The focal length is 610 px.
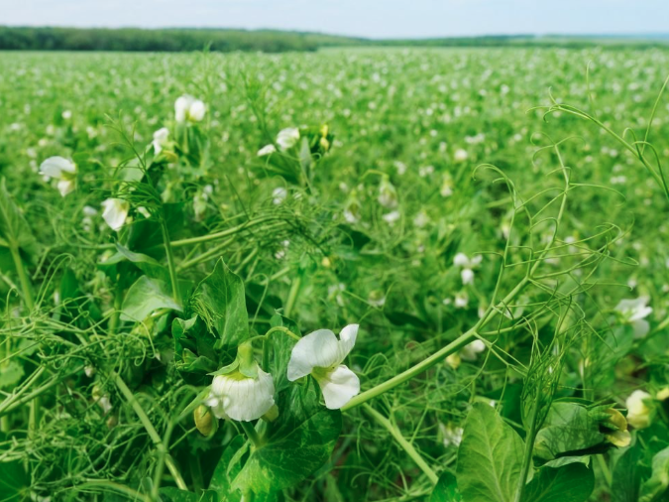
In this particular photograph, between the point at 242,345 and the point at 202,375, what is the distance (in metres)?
0.05

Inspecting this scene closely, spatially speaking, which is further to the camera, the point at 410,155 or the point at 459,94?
the point at 459,94

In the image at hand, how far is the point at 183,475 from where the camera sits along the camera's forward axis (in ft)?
1.46

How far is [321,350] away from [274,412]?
0.17 feet

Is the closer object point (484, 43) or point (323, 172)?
point (323, 172)

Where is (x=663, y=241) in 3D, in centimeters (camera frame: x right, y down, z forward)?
(112, -3, 206)

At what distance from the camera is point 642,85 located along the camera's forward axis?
652 cm

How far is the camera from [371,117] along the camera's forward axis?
159 inches

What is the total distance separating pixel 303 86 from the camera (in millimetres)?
6138

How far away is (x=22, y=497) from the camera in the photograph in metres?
0.43

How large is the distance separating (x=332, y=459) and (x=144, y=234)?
38 centimetres

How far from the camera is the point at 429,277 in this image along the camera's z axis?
0.92m

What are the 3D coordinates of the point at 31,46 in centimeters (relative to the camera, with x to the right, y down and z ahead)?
(-903, -609, 1808)

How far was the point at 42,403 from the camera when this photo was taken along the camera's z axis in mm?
540

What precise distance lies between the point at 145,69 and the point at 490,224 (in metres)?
7.95

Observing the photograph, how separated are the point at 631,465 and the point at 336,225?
32cm

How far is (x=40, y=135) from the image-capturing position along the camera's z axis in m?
2.03

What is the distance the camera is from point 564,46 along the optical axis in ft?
52.2

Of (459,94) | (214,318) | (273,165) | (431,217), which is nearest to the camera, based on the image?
(214,318)

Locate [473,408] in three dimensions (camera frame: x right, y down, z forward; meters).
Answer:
(0.07, 0.08, 0.32)

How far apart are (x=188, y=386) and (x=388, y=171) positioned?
64cm

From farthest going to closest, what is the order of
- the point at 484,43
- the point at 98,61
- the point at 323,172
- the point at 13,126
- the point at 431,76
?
1. the point at 484,43
2. the point at 98,61
3. the point at 431,76
4. the point at 13,126
5. the point at 323,172

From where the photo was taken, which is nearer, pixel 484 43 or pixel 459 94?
pixel 459 94
